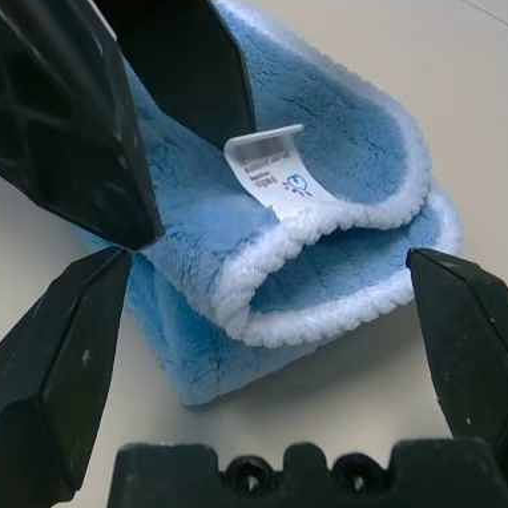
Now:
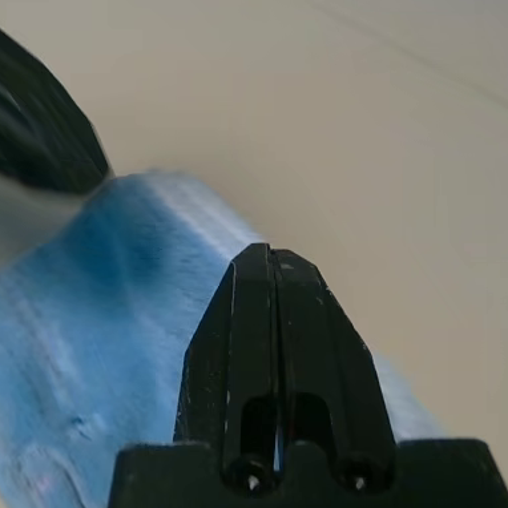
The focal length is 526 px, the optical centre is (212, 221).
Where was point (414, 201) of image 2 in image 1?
[441, 95]
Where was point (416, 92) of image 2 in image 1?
[448, 16]
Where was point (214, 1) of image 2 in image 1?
out of view
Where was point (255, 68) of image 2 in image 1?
out of view
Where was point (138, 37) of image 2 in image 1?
out of view
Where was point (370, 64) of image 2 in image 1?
out of view
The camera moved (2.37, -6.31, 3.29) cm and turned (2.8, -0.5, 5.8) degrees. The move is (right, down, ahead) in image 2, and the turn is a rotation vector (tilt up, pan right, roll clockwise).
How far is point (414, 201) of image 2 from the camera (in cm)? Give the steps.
In image 1: (441, 95)
Lens distortion: small
With the camera's turn undone = (441, 95) rotated by (-2.8, 0.5, -5.8) degrees = (431, 99)
Disparity in y = 99 − 201 = -102 px
Pixels from centre = 99 − 221 = -122 px
Depth = (focal length × move down − pixels from centre × move ahead) ÷ disparity = (526 × (-6.31) − (-122) × 3.29) ÷ (-102) = (-3319.06 − (-401.38)) ÷ (-102) = -2917.68 ÷ (-102) = 28.6 cm
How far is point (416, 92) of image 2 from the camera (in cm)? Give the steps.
In image 1: (448, 16)
Lens distortion: small
With the camera's turn undone = (448, 16) rotated by (-2.8, 0.5, -5.8) degrees = (429, 22)
Disparity in y = 22 − 92 = -70 px
Pixels from centre = 22 − 221 = -199 px
Depth = (focal length × move down − pixels from centre × move ahead) ÷ disparity = (526 × (-6.31) − (-199) × 3.29) ÷ (-70) = (-3319.06 − (-654.71)) ÷ (-70) = -2664.35 ÷ (-70) = 38.1 cm
